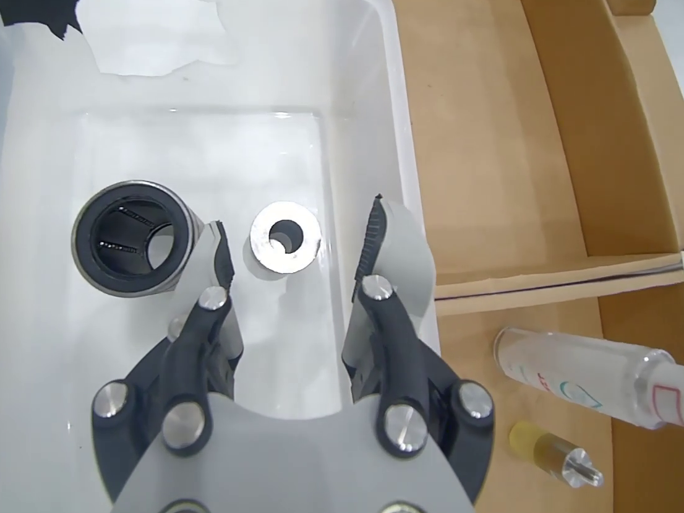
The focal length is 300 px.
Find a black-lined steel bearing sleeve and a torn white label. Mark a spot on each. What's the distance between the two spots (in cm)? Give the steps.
Black-lined steel bearing sleeve: at (132, 244), depth ≈ 16.3 cm
Torn white label: at (149, 40), depth ≈ 14.9 cm
Difference in the image plane ≈ 10.8 cm
Depth difference = 16.3 - 14.9 = 1.4 cm
Distance = √(difference in the image plane² + depth difference²) = √(10.8² + 1.4²) = 10.9 cm
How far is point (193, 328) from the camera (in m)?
0.080
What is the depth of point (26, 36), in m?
0.132
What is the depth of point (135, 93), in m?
0.189
